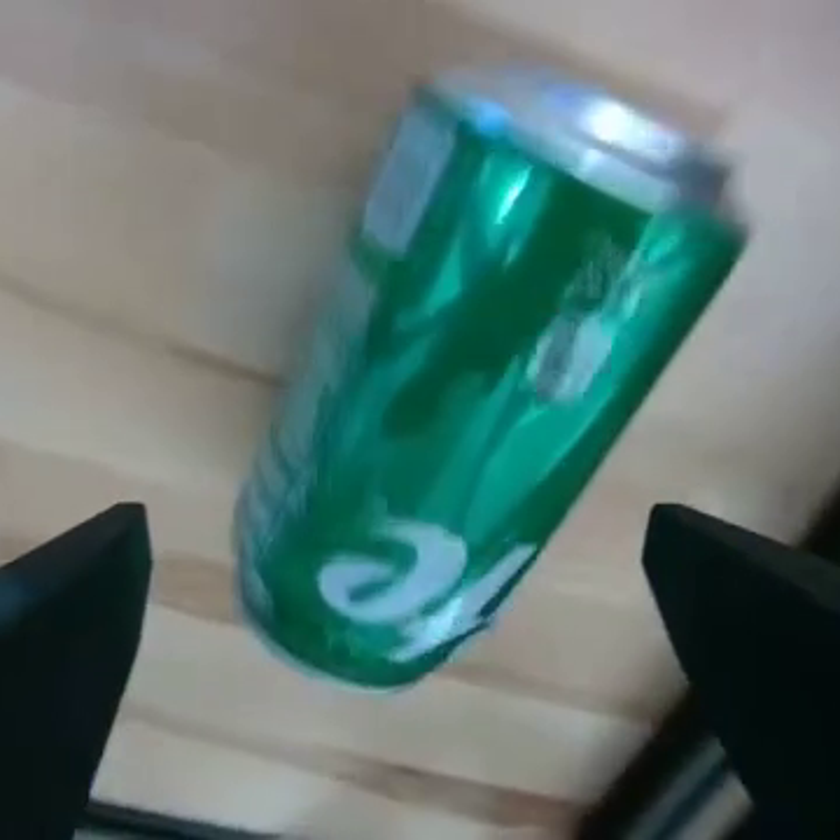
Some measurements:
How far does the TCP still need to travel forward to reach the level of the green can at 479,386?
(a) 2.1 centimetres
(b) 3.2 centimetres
(a)
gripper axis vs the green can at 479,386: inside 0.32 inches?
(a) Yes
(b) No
(b)
